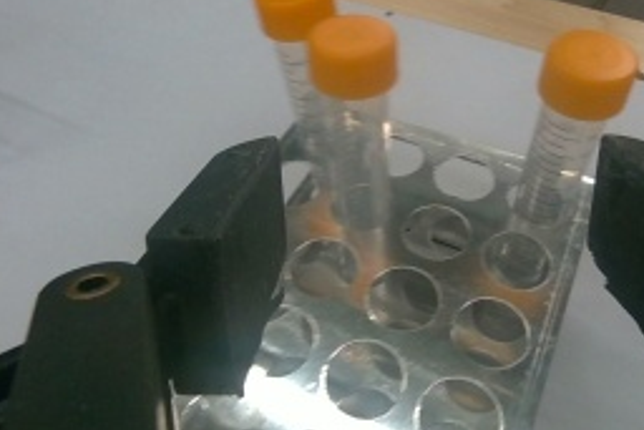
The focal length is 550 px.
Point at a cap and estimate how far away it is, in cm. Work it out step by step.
Pixel: (353, 38)
Edge pixels: (310, 57), (396, 57)
Size in the image = 396 - 310 = 86 px
Physical size ~ 1.9 cm
Distance = focal length * physical size / size in the image = 550 * 1.9 / 86 = 12.2 cm
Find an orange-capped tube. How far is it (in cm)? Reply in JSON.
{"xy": [589, 61], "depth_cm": 12.6}
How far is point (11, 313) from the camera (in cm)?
22.0
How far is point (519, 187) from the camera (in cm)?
16.4
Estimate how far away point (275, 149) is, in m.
0.097
